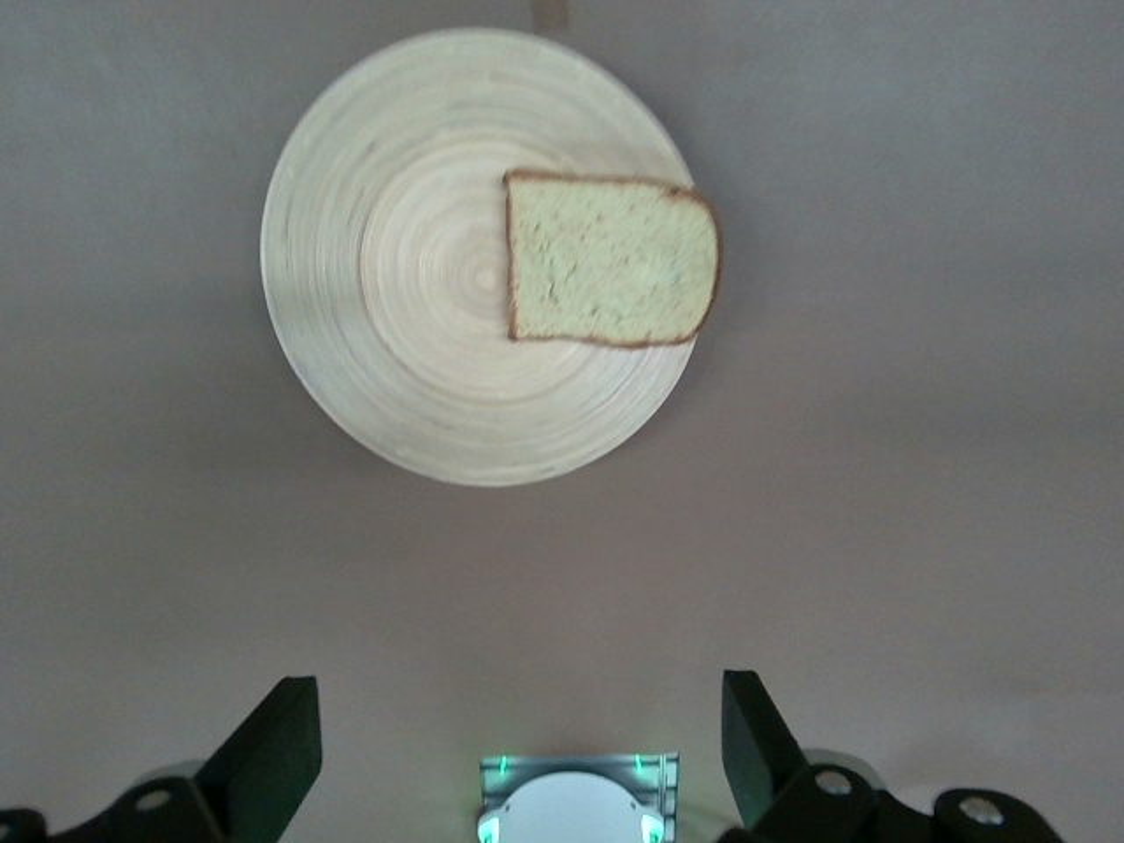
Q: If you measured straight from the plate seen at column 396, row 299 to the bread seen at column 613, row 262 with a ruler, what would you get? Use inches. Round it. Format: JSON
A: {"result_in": 6}
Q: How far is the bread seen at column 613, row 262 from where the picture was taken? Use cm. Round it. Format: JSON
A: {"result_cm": 45}
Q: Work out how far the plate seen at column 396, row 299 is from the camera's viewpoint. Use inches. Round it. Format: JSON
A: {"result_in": 19}
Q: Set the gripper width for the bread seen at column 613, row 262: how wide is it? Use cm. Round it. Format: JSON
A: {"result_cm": 14}
